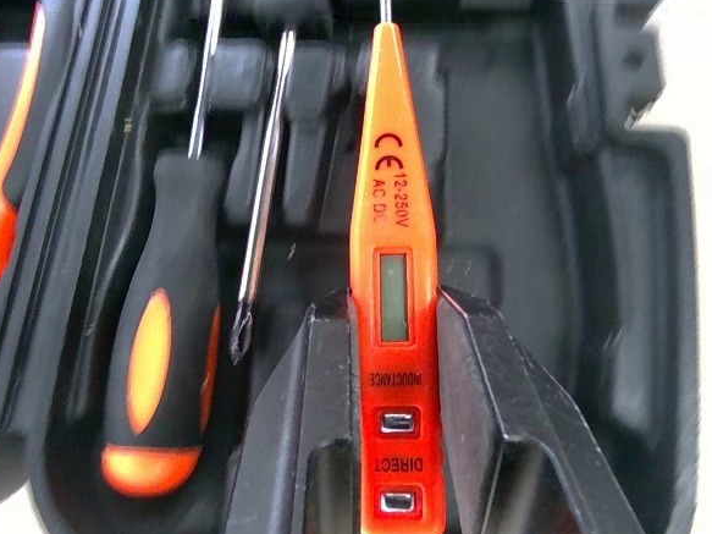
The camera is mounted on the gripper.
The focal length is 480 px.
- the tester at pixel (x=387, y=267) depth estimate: 9.0 cm
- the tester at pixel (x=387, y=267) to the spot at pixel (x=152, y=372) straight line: 6.1 cm
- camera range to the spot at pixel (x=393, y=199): 9.2 cm
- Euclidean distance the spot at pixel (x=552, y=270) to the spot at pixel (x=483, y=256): 1.8 cm
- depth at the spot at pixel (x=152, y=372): 10.9 cm
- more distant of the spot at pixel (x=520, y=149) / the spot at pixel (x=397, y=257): The spot at pixel (x=520, y=149)
